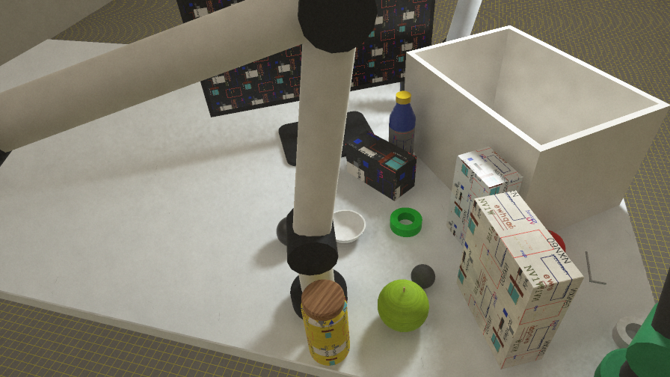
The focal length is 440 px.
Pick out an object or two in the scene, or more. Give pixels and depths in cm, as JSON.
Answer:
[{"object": "box", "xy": [380, 164], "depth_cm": 86.0}, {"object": "bowl", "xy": [348, 225], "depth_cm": 84.1}, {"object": "jar", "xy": [326, 322], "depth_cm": 56.3}]

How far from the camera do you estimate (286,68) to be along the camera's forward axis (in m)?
0.92

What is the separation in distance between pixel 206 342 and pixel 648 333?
0.59 metres

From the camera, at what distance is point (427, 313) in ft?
2.12

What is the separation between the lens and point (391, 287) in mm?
655

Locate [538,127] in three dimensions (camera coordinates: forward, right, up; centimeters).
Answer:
(96.1, 44.7, 13.4)

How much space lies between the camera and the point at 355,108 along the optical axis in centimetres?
116.3

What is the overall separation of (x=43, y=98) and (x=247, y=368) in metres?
1.19

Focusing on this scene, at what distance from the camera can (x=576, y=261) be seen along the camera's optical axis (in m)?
0.75

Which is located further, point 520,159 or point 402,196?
point 402,196

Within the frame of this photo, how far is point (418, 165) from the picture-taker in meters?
0.97

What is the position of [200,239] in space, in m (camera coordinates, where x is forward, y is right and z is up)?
(0.843, -0.260, -0.099)

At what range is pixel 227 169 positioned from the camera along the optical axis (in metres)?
1.00

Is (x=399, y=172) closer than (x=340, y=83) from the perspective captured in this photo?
No

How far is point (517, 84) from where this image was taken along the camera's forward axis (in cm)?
98.1

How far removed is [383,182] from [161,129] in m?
0.62

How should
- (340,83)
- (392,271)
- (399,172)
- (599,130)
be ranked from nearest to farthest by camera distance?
1. (340,83)
2. (599,130)
3. (392,271)
4. (399,172)

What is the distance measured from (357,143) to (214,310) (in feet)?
1.40
